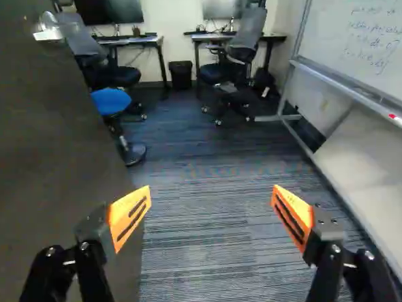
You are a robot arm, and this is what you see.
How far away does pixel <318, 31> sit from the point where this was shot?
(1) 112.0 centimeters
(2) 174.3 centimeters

(1)

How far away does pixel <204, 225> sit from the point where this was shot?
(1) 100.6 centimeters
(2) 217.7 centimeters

(1)

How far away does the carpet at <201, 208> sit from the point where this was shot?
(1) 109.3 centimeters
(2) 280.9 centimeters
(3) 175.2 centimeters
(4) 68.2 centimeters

(1)

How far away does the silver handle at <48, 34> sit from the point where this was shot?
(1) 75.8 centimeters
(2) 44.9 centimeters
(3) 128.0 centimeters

(2)

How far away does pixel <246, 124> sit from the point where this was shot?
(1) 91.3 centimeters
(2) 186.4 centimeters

(2)

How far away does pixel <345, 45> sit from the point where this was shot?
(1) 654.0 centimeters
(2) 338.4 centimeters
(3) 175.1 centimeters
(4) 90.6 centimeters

(4)

